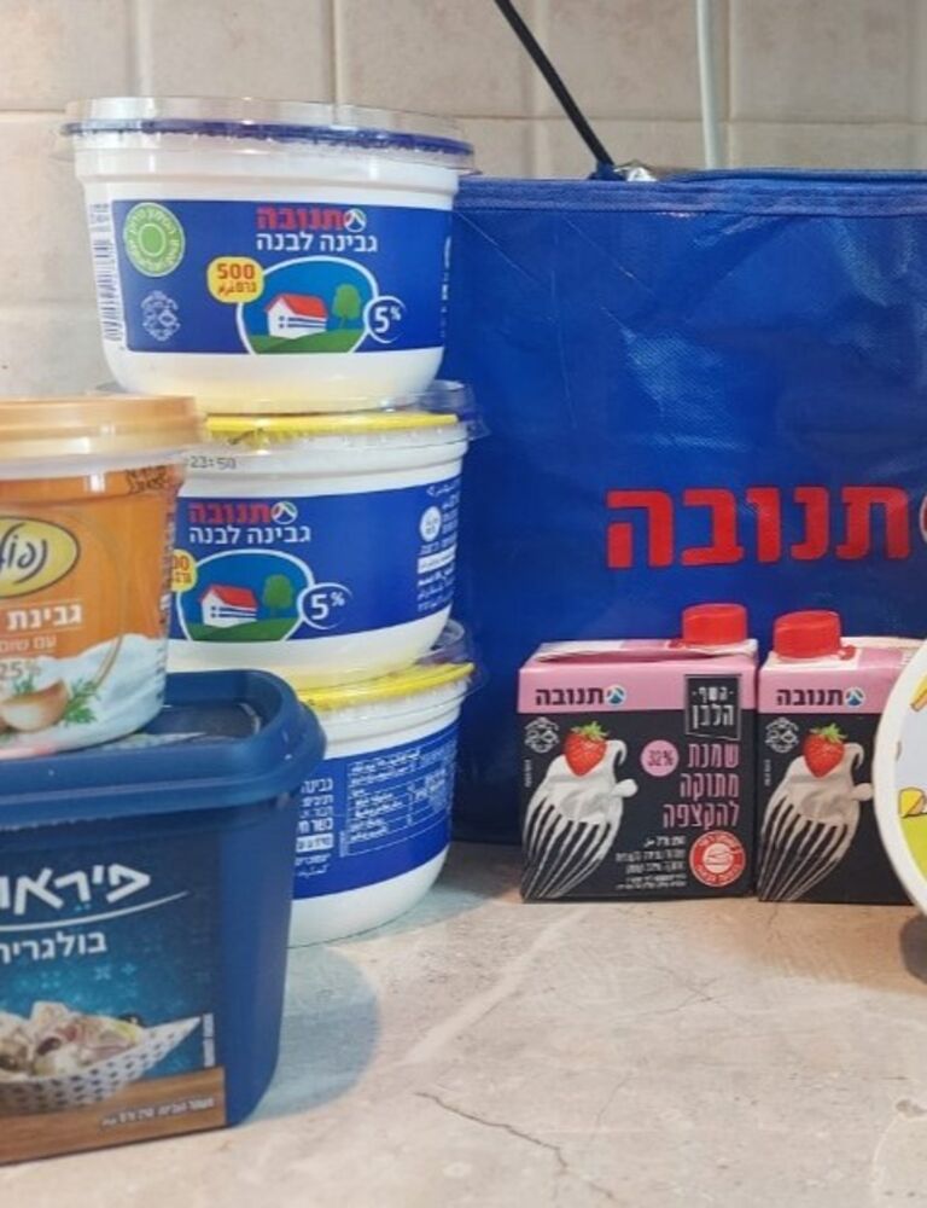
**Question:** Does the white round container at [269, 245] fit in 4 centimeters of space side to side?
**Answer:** No.

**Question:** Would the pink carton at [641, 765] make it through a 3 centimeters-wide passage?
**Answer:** No.

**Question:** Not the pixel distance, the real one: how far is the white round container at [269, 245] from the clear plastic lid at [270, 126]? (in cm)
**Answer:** 3.3 centimeters.

